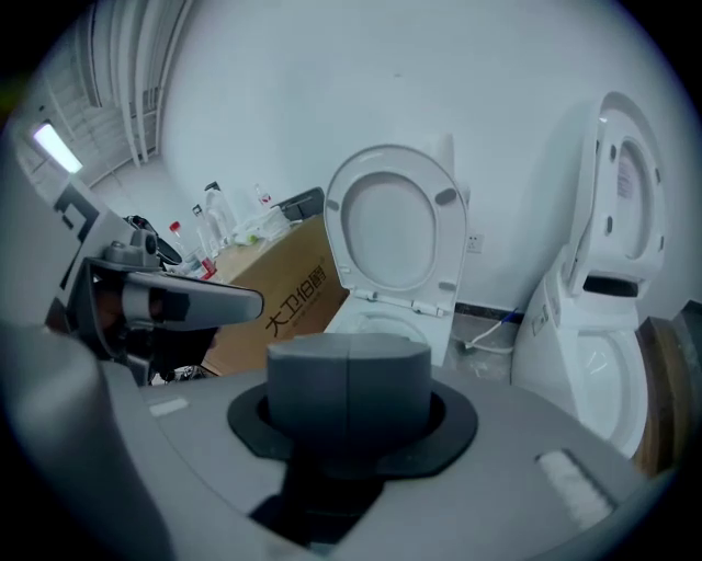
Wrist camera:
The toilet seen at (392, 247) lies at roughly 40.0 centimeters from the camera.
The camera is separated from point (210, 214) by 86.2 centimeters.
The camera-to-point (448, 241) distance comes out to 30.3 centimeters.
